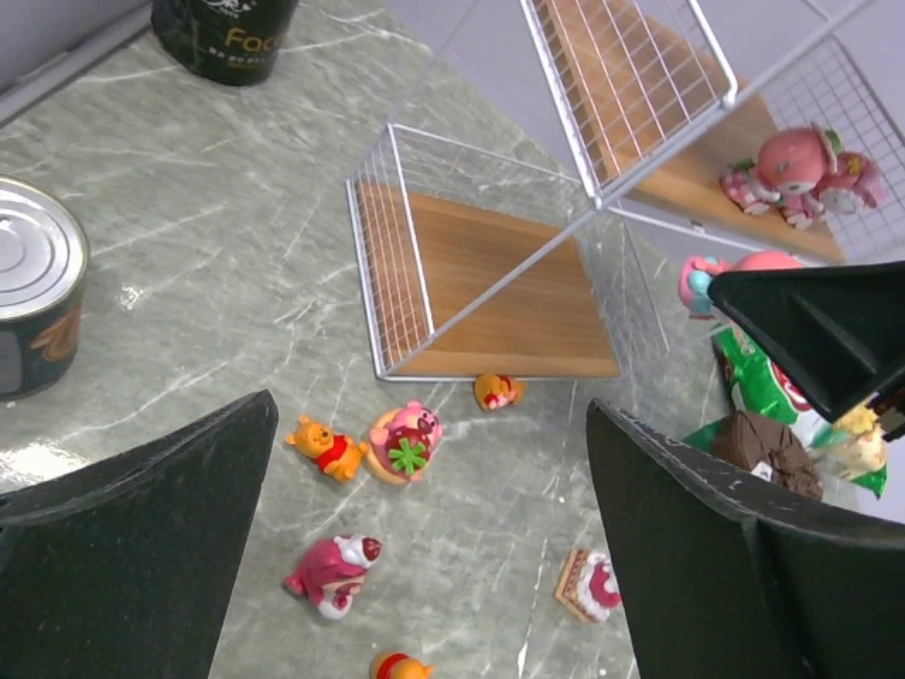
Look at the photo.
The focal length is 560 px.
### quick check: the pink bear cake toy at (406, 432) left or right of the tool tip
left

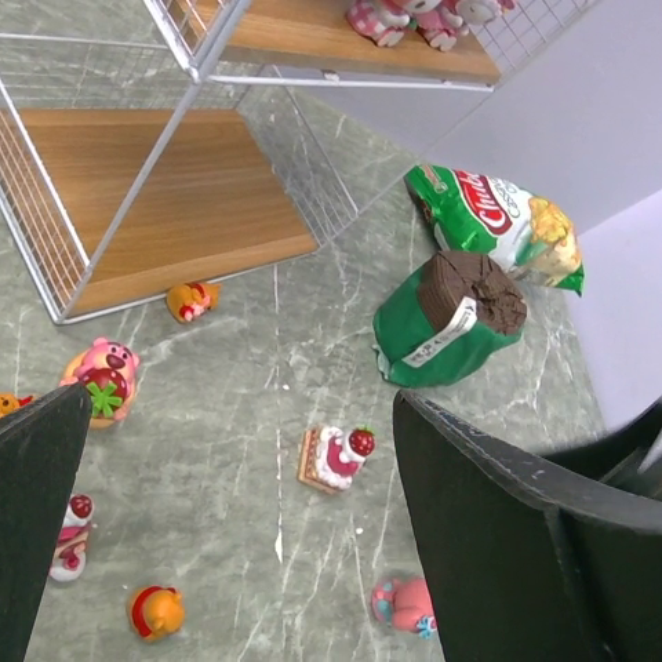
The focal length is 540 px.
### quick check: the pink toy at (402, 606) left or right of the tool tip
right

